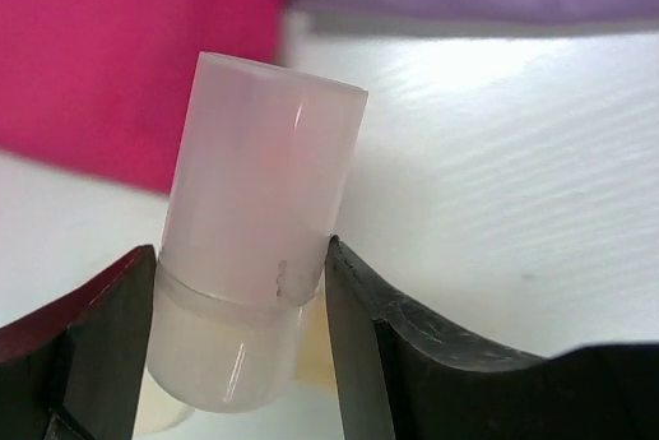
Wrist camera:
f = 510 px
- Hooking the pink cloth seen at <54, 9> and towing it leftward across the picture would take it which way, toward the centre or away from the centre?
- Away from the centre
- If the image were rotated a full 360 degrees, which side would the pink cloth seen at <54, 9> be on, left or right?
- Left
